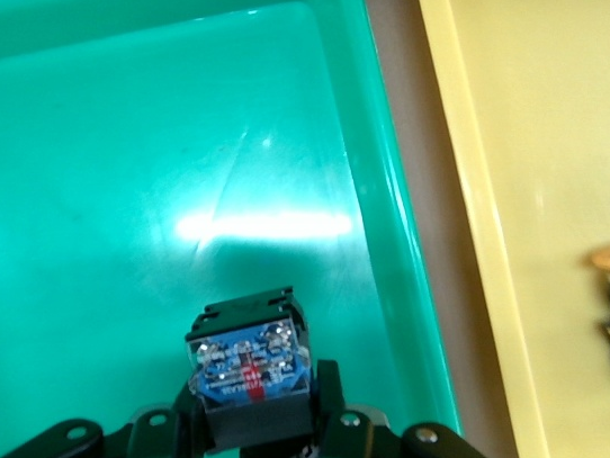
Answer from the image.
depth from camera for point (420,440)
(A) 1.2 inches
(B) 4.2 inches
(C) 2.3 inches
B
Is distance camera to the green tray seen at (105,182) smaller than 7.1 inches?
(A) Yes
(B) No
B
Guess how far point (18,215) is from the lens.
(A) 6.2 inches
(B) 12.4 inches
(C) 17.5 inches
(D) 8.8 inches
D
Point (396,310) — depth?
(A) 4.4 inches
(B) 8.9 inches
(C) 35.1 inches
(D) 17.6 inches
B
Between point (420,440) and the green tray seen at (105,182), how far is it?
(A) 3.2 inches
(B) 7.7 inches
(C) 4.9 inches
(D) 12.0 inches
B
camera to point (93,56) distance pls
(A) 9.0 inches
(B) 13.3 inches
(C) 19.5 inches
A
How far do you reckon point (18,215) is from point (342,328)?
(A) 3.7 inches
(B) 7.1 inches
B
